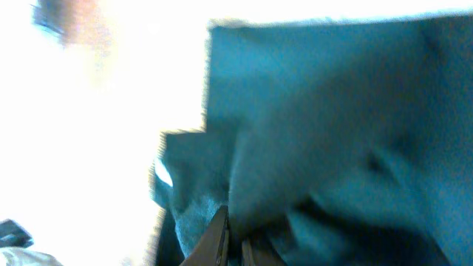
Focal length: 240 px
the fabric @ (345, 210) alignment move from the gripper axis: right by 3.3 inches and down by 2.3 inches
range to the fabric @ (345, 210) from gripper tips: 4.9 inches
